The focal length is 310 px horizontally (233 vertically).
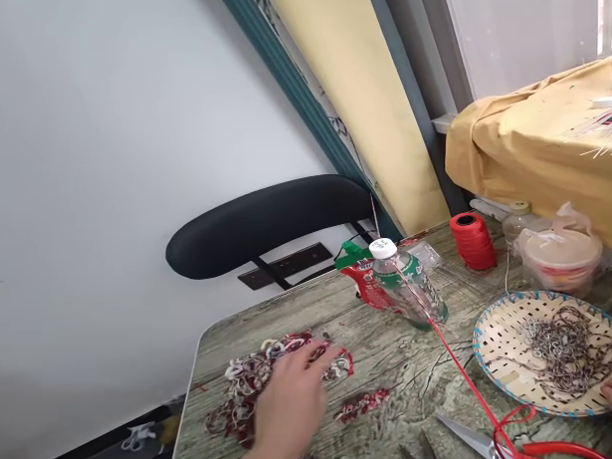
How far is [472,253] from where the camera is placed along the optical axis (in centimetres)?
49.0

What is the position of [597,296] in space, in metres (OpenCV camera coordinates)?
(0.415, 0.142, 0.366)

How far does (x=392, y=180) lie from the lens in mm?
597

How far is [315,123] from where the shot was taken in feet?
2.228

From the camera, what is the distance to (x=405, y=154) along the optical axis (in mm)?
556

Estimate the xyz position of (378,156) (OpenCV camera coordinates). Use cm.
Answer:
(12.5, -17.8, 55.7)

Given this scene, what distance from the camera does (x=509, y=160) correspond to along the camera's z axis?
1.176 feet

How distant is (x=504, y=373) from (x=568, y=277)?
17.7cm

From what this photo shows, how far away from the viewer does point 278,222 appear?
33.94 inches

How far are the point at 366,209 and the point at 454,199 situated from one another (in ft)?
0.983

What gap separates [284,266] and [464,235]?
0.706 meters

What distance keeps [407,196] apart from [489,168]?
0.676 feet

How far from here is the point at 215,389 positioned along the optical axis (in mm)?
618

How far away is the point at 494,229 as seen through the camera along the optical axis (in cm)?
58.9

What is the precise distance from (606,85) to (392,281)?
50.5 cm

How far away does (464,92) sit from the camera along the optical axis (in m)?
0.421

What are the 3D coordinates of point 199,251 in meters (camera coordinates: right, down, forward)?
(-0.218, 0.060, 0.843)

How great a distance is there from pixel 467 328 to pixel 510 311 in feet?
0.247
